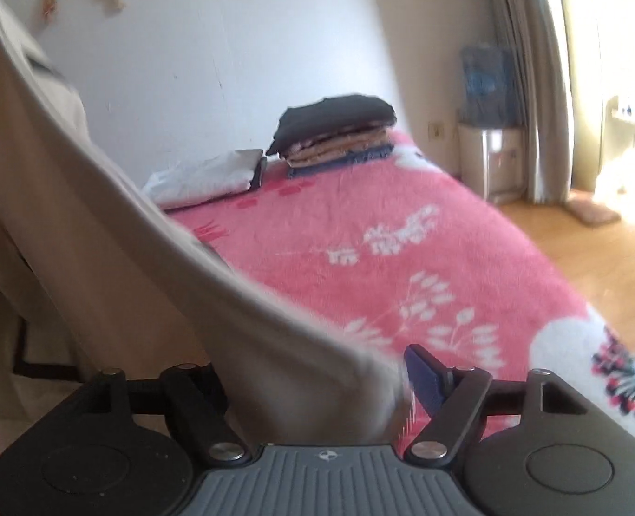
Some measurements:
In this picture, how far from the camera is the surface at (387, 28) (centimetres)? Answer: 133.5 centimetres
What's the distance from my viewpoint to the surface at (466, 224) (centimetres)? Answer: 42.3 centimetres
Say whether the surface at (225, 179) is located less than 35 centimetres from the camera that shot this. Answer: no
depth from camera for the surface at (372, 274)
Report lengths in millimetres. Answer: 382 millimetres
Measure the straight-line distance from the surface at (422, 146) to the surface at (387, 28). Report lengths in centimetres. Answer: 62.6 centimetres
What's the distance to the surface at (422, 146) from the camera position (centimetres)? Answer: 164.0 centimetres
